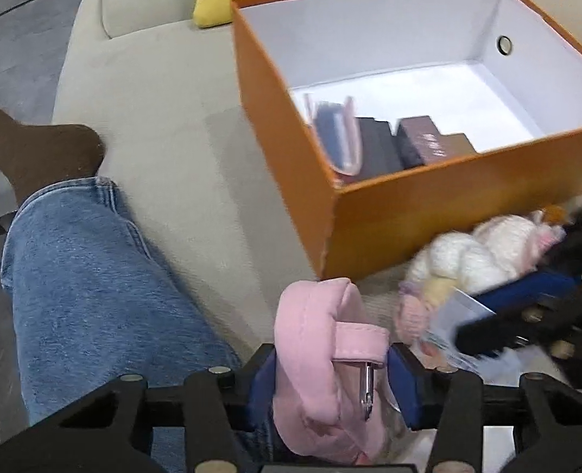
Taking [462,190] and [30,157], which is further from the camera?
[30,157]

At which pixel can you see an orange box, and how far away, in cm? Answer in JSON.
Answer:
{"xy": [474, 203], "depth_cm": 23.9}

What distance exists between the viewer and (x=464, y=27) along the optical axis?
1.219 ft

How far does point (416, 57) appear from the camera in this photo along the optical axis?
39.5 centimetres

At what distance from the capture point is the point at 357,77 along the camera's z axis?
1.308 ft

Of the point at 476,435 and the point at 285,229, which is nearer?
the point at 476,435

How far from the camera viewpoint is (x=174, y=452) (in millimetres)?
157

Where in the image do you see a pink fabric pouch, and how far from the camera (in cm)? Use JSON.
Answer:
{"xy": [317, 345], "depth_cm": 12.9}

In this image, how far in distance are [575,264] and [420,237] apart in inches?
4.59

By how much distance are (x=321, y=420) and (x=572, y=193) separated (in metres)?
0.321

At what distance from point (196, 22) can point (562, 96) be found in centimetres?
44.3

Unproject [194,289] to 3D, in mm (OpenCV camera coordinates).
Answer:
(-71, 38, 291)

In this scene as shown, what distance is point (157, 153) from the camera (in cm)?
36.6

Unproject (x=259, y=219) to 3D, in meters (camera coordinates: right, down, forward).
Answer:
(-0.025, -0.014, 0.322)

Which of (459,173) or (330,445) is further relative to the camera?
(459,173)

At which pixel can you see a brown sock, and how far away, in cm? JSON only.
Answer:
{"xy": [29, 149], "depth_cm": 33.2}

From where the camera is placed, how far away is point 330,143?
0.219 meters

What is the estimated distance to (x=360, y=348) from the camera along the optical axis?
0.131 metres

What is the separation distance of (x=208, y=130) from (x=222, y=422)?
13.35 inches

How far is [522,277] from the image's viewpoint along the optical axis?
6.35 inches
